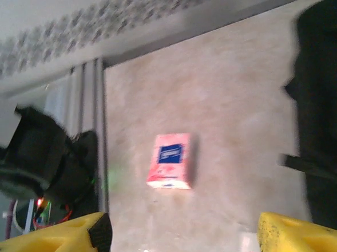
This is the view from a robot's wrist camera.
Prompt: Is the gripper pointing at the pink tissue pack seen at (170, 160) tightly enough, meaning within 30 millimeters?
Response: No.

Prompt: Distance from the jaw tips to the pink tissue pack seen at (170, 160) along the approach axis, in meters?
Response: Approx. 0.184 meters.

